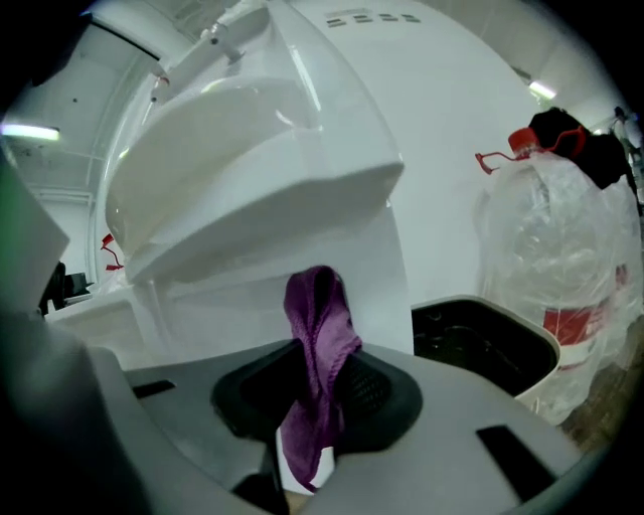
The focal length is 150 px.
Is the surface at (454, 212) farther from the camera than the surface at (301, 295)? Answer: Yep.
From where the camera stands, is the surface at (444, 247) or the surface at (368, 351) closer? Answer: surface at (368, 351)
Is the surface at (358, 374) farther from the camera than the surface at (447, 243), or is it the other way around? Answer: surface at (447, 243)
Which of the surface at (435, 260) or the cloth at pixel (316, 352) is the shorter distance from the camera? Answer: cloth at pixel (316, 352)
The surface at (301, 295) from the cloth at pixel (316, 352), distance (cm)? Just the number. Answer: 4.0
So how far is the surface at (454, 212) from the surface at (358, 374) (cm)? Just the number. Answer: 31.3
